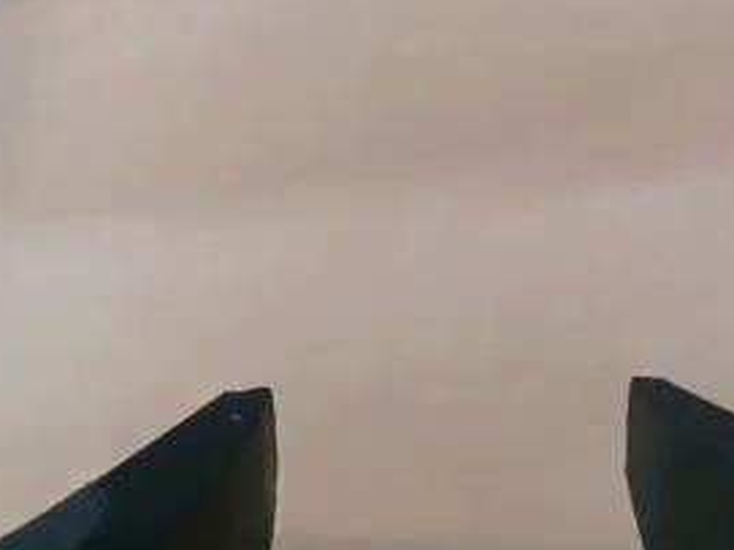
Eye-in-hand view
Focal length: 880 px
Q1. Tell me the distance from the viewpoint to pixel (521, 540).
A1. Estimated at 18.1 centimeters.

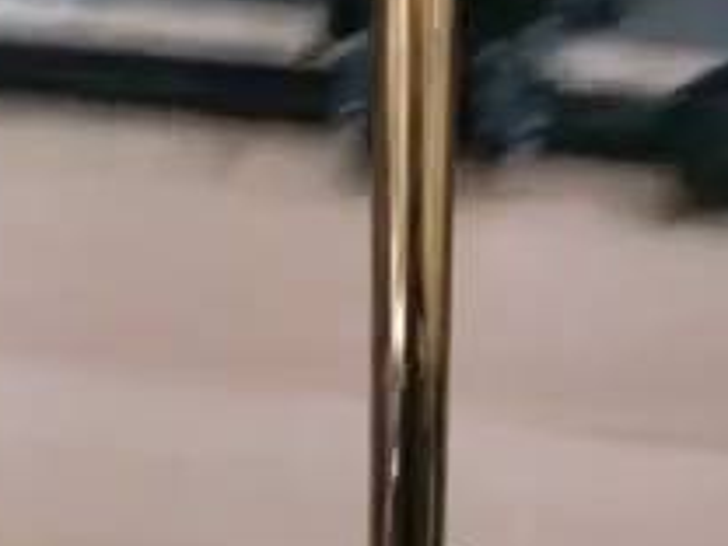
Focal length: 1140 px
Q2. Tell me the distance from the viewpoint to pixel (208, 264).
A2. Estimated at 32.6 centimeters.

